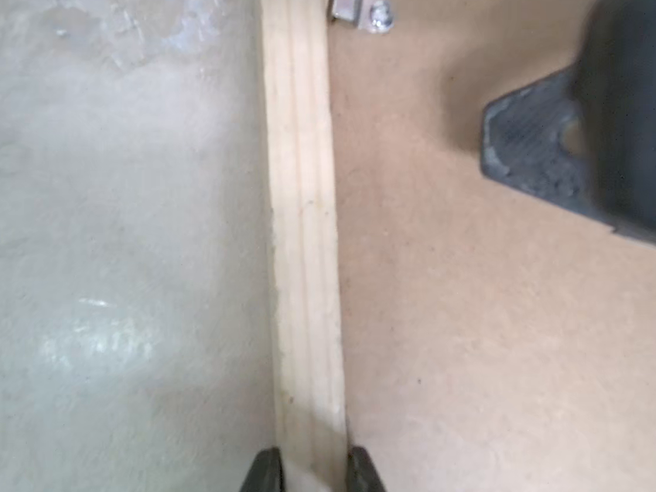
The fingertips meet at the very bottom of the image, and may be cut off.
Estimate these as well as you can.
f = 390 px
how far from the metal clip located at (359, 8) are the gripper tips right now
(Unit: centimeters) 10.9 cm.
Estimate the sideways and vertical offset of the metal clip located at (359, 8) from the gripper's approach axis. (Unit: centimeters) Right: 1.3 cm / up: 9.4 cm.
